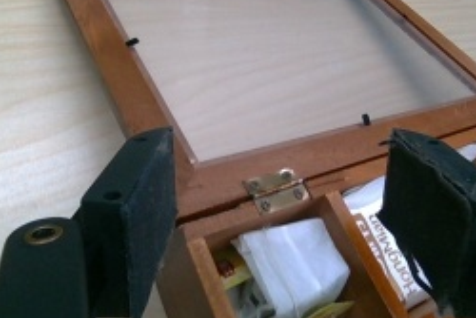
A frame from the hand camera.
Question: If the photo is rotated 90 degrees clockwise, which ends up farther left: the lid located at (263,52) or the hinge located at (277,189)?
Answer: the hinge

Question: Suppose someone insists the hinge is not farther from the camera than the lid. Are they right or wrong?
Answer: right

